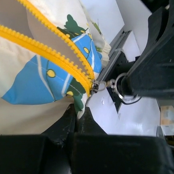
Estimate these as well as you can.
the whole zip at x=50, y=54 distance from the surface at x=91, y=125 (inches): 2
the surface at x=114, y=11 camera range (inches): 23
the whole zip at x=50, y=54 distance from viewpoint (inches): 5
